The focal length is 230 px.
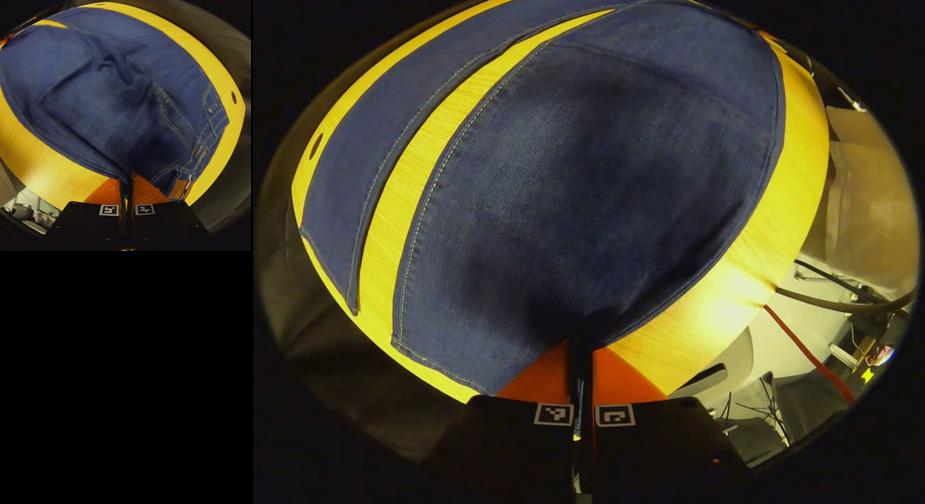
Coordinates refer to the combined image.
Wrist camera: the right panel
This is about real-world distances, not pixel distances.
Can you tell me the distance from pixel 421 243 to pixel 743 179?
0.219 metres

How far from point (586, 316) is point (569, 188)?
0.282 ft

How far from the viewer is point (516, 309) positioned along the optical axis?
13.0 cm

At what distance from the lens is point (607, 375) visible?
3.63 inches

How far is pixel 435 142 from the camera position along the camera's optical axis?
0.356 feet

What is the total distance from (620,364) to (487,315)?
0.090 meters

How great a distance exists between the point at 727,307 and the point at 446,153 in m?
0.231

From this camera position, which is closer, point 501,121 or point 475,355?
point 501,121

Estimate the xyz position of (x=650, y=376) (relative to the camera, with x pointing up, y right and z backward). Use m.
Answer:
(-0.116, 0.051, -0.153)

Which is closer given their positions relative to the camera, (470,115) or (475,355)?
(470,115)

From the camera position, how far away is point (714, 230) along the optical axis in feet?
0.397

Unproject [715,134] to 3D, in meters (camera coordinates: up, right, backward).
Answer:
(0.085, 0.081, -0.108)

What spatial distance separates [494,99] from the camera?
0.332 ft

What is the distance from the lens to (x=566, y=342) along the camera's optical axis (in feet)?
0.425

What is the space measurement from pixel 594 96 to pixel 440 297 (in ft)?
0.584

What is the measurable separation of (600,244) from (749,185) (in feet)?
0.364

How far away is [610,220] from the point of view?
0.395 feet

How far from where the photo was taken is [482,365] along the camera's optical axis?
0.139 metres

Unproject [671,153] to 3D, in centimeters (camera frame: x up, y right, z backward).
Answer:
(6.5, 4.8, -11.2)

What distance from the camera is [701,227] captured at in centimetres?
12.2

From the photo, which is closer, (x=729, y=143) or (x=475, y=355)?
(x=729, y=143)
